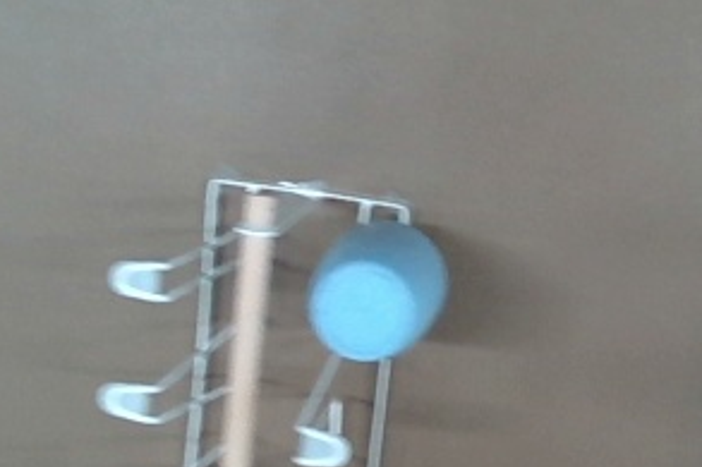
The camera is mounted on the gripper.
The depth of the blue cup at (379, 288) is 18.8 inches.
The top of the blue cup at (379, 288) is 6.5 inches above the tabletop.
